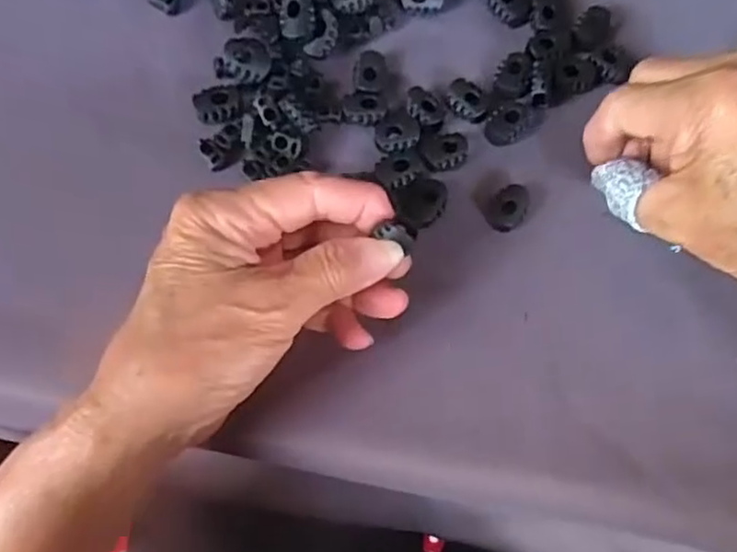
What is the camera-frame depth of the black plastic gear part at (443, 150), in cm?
31.0
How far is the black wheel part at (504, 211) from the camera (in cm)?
30.8
